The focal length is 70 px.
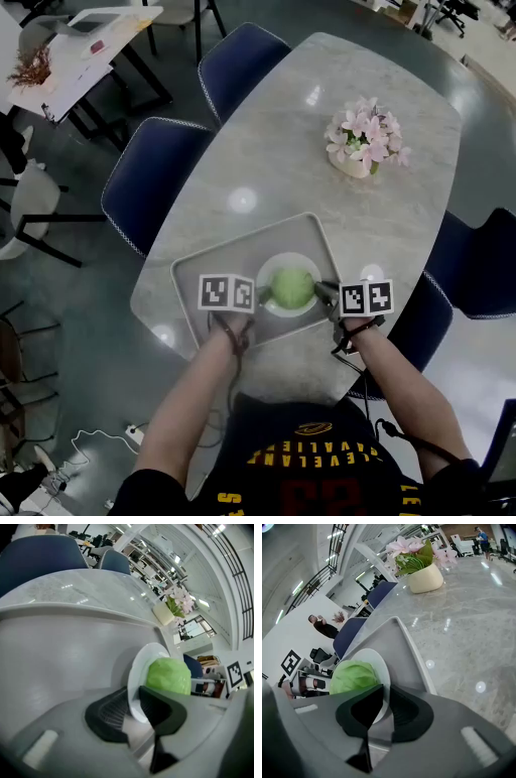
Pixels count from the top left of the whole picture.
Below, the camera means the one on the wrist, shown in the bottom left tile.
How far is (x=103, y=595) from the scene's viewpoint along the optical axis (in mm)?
173

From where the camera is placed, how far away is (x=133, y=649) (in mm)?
154

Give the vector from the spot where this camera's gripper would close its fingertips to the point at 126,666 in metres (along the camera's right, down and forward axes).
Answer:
(-0.016, -0.025, 0.019)

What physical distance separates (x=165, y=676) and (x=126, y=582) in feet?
1.429

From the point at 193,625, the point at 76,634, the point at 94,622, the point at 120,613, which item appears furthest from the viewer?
the point at 193,625

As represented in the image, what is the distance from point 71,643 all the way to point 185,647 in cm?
467.7

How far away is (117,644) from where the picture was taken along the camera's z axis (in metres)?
0.134

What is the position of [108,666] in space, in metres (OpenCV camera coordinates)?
(-0.028, 0.023, 0.110)

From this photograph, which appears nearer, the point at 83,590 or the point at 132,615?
the point at 83,590

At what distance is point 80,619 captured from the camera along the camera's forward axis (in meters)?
0.104

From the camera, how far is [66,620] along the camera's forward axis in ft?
0.292

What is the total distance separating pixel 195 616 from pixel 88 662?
20.108ft

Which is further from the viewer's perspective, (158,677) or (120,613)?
(120,613)

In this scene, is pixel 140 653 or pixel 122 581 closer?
pixel 140 653

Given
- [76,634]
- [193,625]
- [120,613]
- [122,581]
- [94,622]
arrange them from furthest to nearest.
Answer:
[193,625] > [122,581] > [120,613] > [94,622] > [76,634]

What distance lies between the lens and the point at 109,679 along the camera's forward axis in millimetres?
103

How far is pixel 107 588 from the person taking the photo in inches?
7.66

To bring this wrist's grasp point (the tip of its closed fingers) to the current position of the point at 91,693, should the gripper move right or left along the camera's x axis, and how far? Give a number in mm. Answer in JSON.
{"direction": "left", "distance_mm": 60}

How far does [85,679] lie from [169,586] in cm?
296.6

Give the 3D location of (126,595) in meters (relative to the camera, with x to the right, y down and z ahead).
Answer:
(-0.003, -0.210, 0.246)

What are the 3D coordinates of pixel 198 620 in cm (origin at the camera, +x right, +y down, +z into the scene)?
(456.8, -197.7, 341.6)

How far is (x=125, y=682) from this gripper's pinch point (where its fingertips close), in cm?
1.9

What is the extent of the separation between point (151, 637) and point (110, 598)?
0.165 metres

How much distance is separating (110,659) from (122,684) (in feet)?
0.146

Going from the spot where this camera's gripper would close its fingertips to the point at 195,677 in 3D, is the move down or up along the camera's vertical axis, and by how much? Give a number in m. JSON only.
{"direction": "down", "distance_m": 0.225}

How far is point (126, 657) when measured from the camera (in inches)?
5.33

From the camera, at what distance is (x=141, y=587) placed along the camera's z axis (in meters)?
0.420
